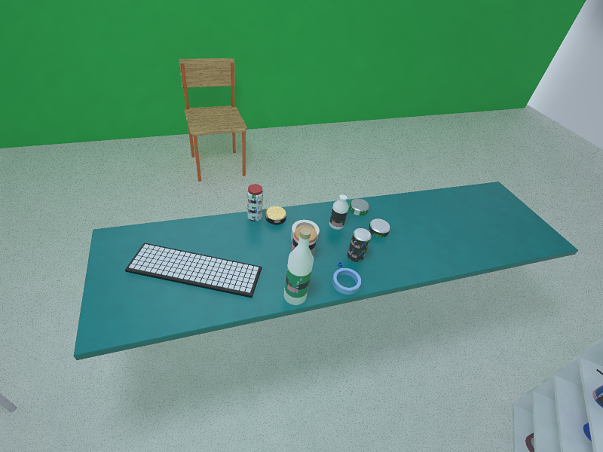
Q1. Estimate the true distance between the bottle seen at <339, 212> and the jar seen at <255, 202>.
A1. around 0.33m

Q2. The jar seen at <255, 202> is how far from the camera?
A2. around 1.34m

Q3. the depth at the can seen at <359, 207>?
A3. around 1.50m

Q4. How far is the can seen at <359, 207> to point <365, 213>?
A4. around 0.04m

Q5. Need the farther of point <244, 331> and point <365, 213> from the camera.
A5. point <244, 331>

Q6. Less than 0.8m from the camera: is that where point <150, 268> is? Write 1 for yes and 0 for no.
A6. 0

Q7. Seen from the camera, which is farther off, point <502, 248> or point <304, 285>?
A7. point <502, 248>

